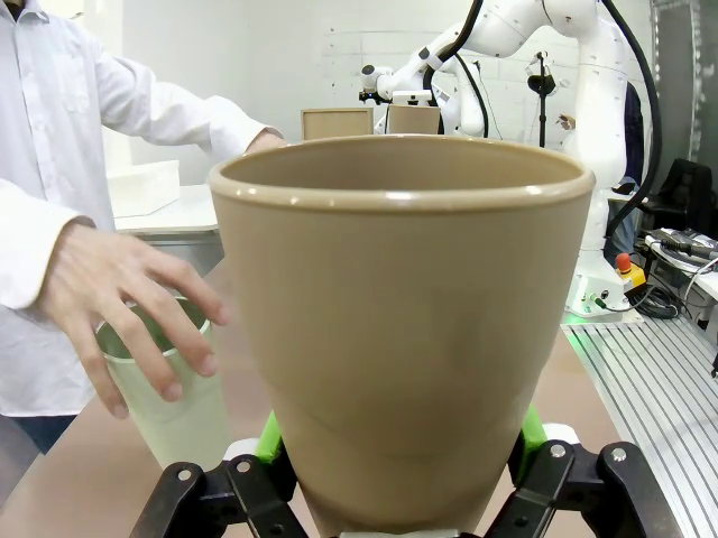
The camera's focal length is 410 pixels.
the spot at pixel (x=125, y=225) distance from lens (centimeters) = 114
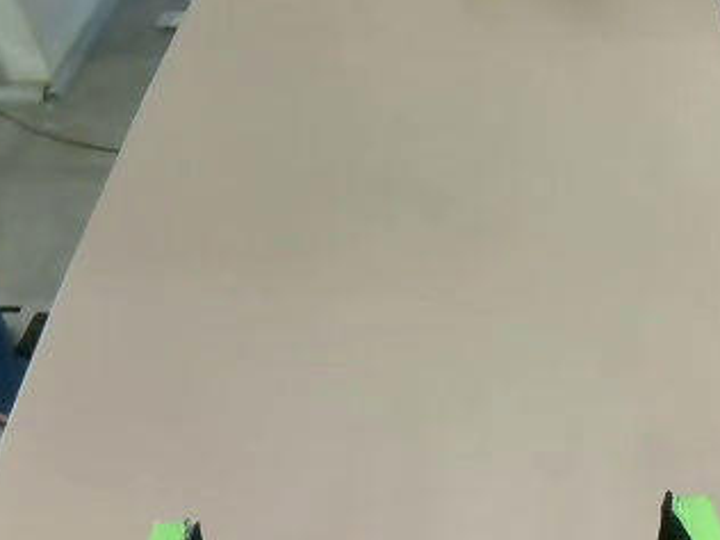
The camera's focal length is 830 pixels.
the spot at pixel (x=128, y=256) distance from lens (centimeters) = 69
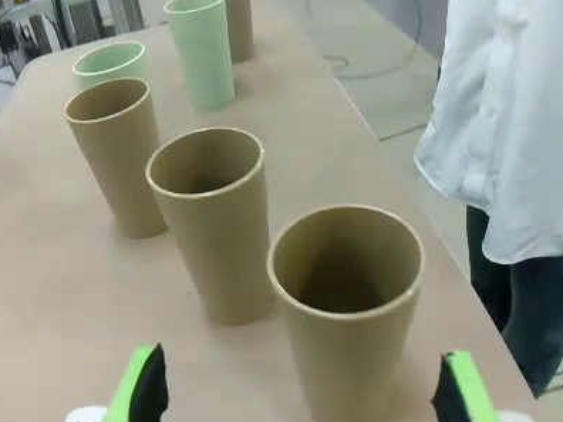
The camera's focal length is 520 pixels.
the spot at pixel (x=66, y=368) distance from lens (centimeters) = 43
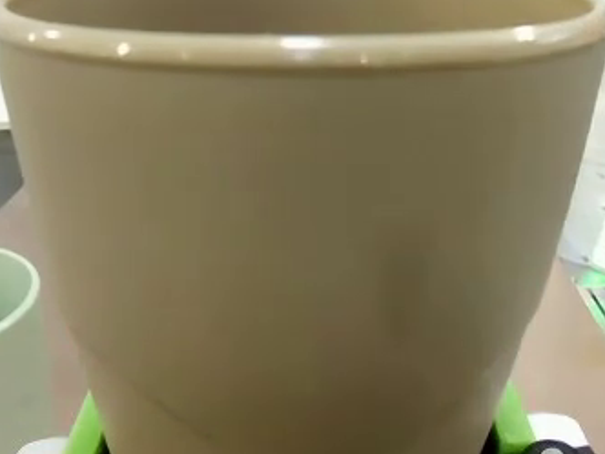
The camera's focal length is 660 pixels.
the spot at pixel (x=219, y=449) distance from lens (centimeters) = 8
